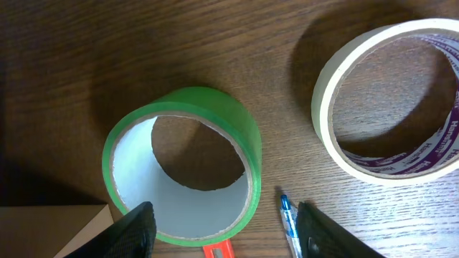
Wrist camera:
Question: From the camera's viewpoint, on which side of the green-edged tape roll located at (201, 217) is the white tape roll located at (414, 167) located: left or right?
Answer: right

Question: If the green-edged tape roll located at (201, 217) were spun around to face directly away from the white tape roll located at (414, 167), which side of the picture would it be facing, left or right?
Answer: left

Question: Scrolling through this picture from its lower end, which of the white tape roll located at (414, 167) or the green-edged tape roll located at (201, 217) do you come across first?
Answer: the green-edged tape roll

